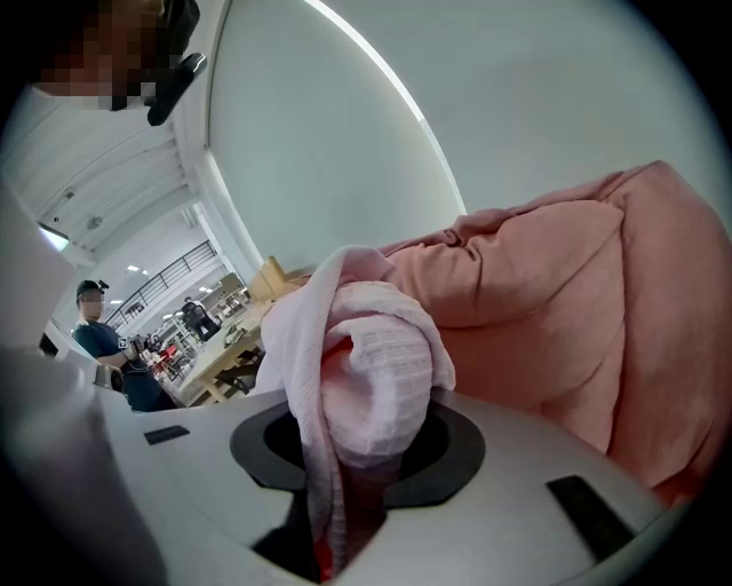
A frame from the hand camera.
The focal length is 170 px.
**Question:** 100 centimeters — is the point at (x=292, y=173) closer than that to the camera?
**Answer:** Yep

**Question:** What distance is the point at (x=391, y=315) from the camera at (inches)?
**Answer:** 3.2 inches

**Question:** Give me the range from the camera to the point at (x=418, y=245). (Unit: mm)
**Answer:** 208 millimeters

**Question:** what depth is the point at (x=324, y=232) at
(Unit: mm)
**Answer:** 825 millimeters

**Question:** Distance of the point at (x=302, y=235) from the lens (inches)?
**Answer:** 37.1 inches

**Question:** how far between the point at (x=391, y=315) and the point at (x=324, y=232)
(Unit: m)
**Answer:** 0.834 meters

